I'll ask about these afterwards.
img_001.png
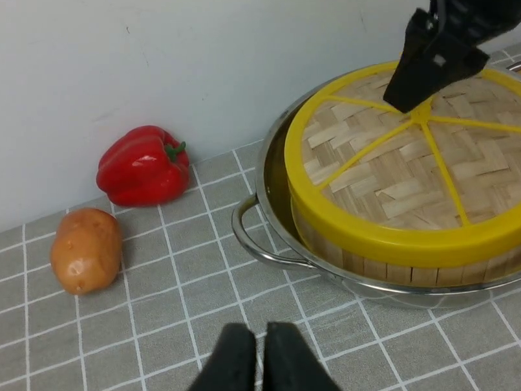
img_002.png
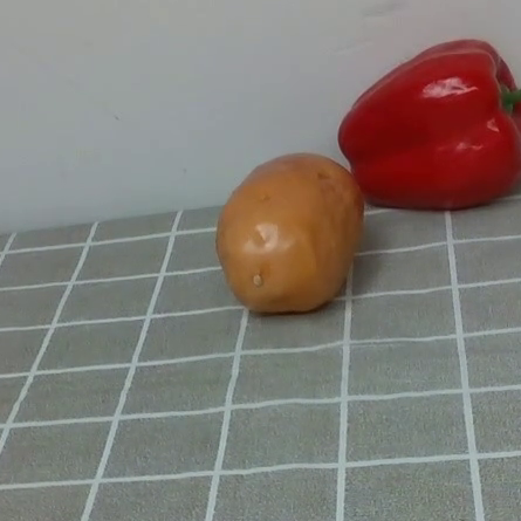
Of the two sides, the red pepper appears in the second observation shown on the right.
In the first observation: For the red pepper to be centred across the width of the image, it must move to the right.
